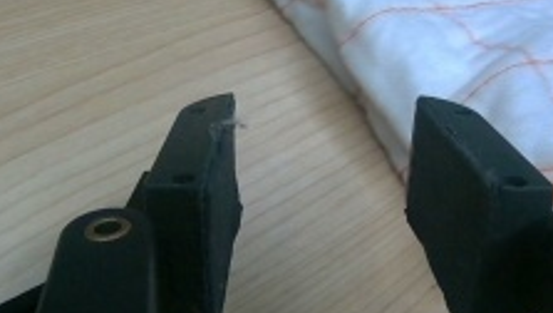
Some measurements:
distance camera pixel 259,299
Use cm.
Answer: 13.8 cm.
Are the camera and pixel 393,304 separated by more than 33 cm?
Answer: No.
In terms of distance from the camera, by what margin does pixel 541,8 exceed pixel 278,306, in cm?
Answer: 5.2 cm.
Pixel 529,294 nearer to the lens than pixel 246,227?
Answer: Yes.
